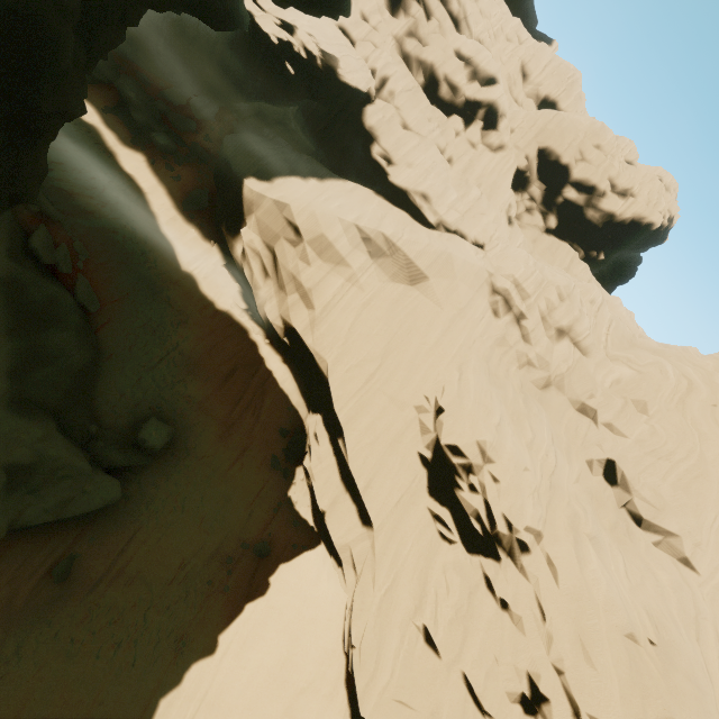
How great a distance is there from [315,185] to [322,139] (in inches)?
280

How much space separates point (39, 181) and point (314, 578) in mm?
18257

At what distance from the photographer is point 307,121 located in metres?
26.2

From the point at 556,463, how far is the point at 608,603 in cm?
573

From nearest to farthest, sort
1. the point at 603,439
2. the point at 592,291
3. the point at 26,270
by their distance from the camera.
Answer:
the point at 26,270 < the point at 603,439 < the point at 592,291

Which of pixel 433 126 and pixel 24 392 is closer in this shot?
pixel 24 392

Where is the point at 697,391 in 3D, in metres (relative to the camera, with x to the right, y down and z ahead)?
(18.66, 1.77, 19.88)

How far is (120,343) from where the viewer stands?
16125mm

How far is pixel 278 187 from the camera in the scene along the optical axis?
70.4 feet

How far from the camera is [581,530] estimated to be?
1623cm

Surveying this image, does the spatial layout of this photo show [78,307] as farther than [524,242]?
No

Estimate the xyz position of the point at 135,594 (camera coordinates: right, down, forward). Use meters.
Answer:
(-8.34, 8.76, 13.38)

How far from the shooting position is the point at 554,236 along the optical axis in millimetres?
31531

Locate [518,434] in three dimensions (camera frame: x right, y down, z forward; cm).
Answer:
(781, 367, 1767)

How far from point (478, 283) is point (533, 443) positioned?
930 centimetres

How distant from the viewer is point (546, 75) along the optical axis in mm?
35719

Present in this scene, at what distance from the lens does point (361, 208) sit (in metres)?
21.6

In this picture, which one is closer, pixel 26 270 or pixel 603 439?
pixel 26 270

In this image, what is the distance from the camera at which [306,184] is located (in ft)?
73.5

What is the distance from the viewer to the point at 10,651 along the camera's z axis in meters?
10.8

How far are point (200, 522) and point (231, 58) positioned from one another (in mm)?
26898

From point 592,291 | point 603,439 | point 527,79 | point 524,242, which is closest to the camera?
point 603,439

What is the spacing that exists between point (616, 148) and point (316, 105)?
84.6 ft
